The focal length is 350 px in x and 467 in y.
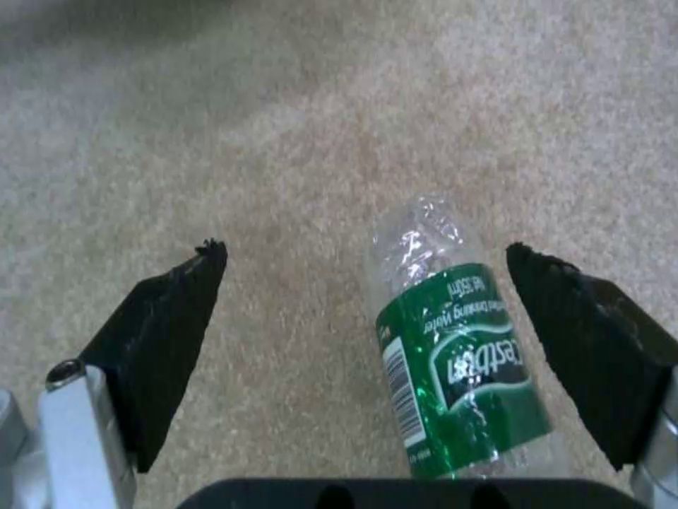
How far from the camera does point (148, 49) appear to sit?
0.31m

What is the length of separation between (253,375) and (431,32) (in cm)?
26.4

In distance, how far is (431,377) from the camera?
0.435 ft

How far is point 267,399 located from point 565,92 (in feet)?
0.93

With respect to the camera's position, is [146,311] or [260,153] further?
[260,153]

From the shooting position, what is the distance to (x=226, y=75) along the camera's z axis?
0.954 ft

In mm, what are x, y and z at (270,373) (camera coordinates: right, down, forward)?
(-39, 50, 194)

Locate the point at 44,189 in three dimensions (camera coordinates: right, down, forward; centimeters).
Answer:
(-21.6, -3.6, 25.0)

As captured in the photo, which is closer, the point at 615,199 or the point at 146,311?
the point at 146,311

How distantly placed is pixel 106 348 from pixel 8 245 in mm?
238

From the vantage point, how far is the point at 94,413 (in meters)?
0.06

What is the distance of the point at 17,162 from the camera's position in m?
0.26

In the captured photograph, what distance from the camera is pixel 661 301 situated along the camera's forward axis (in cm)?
20.3

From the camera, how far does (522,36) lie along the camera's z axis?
301mm

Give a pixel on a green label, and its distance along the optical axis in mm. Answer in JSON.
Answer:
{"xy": [459, 368], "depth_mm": 129}

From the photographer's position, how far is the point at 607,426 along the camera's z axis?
0.273 ft

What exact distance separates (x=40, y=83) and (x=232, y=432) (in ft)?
0.96

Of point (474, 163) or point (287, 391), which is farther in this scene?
point (474, 163)
